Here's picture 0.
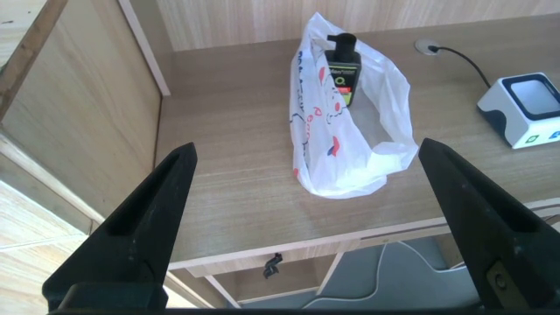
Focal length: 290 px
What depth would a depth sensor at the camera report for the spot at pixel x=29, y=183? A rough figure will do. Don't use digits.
Nine inches.
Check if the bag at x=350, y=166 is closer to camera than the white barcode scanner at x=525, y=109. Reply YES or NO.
YES.
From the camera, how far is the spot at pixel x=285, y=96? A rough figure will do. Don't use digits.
Twenty-two inches.
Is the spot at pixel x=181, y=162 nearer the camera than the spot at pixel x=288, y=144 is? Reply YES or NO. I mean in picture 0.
YES.
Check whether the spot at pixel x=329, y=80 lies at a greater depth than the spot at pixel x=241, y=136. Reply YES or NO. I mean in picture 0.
NO.
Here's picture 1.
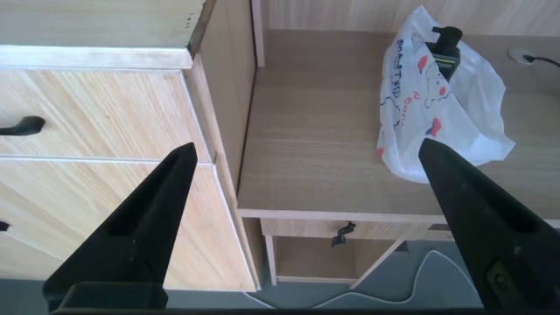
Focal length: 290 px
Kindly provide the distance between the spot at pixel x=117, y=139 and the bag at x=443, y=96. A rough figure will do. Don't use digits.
Sixteen inches.
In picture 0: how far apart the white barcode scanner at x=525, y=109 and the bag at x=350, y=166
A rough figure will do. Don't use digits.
Fourteen inches.
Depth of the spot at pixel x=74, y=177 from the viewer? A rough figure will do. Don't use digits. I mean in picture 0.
Ten inches.
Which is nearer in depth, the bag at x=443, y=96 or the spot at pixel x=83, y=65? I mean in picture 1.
The spot at pixel x=83, y=65.
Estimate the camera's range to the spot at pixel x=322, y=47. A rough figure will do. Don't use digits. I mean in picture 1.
Twenty-five inches.
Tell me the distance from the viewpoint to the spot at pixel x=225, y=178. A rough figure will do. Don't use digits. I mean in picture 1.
Fifteen inches.
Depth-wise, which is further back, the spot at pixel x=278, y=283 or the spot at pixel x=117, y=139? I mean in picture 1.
The spot at pixel x=278, y=283.
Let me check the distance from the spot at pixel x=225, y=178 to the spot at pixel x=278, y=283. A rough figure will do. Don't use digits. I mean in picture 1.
Twenty-nine inches.
